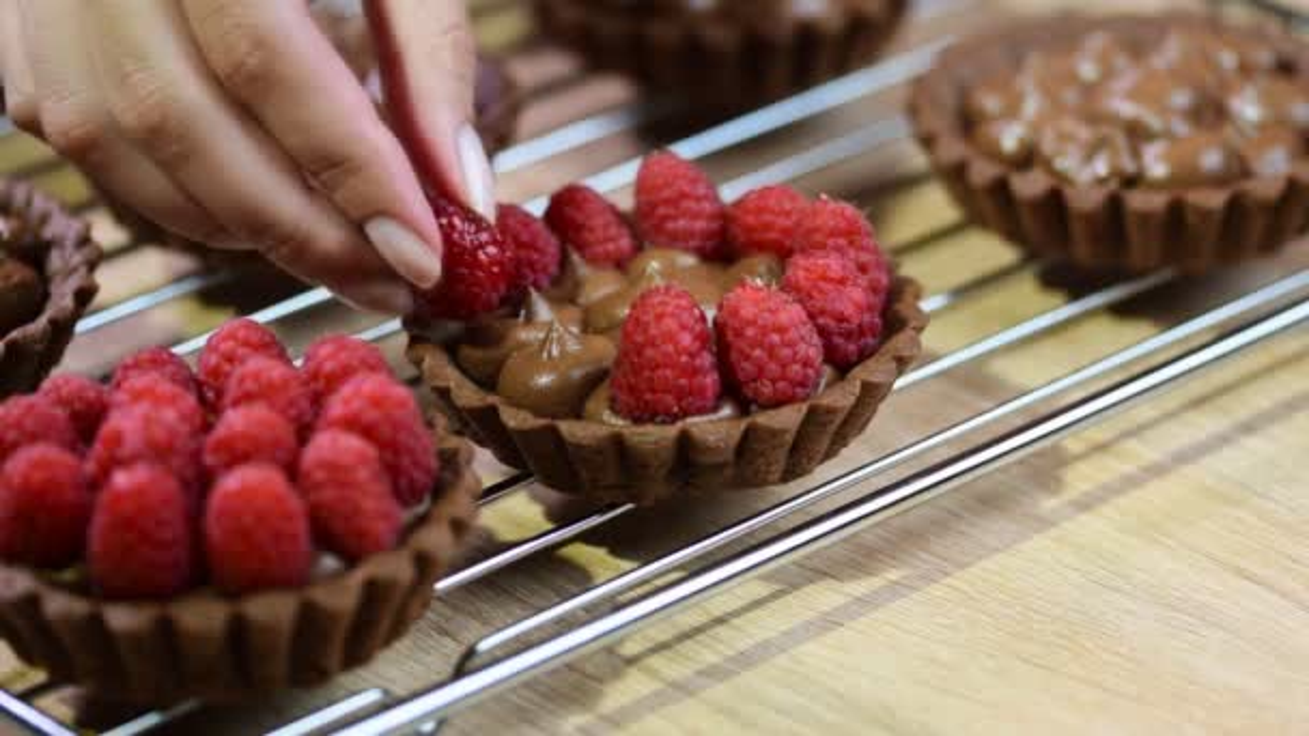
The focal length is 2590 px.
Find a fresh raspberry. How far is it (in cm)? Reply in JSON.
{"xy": [664, 360], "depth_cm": 43.5}
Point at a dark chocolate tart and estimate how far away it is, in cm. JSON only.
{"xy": [681, 442], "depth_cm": 43.8}
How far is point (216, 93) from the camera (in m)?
0.43
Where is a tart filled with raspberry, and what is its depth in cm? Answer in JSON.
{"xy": [666, 334], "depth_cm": 43.4}
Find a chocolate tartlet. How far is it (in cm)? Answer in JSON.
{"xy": [616, 455], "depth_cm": 44.0}
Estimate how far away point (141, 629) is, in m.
0.39
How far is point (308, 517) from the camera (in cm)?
39.4
